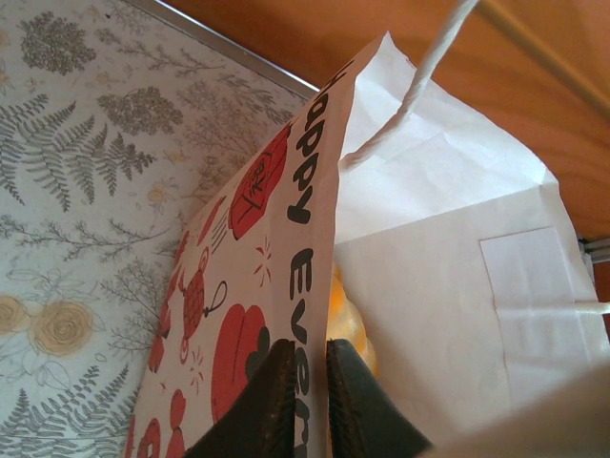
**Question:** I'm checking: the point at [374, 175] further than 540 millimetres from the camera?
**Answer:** No.

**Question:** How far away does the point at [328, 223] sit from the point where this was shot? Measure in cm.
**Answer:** Approx. 10.9 centimetres.

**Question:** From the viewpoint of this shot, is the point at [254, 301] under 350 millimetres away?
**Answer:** Yes.

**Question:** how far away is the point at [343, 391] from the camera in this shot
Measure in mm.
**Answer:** Approx. 66 millimetres.

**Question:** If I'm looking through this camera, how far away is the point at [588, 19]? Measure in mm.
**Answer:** Approx. 373 millimetres.

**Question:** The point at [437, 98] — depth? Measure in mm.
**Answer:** Approx. 153 millimetres.

